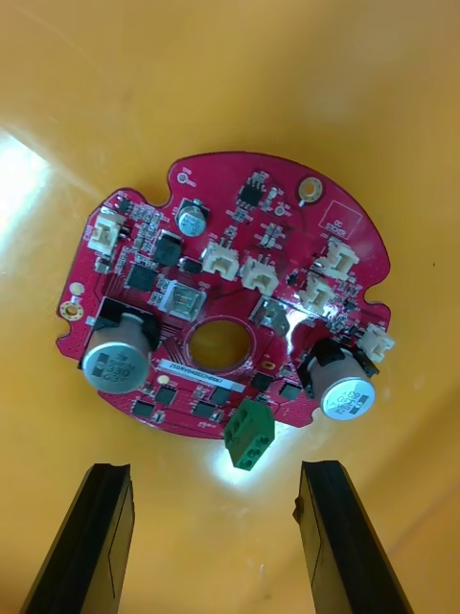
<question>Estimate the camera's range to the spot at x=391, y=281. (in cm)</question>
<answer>12.3 cm</answer>
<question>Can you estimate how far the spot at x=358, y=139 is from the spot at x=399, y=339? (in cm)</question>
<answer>6.9 cm</answer>
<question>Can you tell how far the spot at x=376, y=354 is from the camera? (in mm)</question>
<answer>112 mm</answer>
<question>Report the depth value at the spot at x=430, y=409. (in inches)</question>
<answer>5.7 in</answer>
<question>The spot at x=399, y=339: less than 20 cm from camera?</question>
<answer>Yes</answer>
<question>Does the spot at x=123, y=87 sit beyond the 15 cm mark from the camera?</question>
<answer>No</answer>
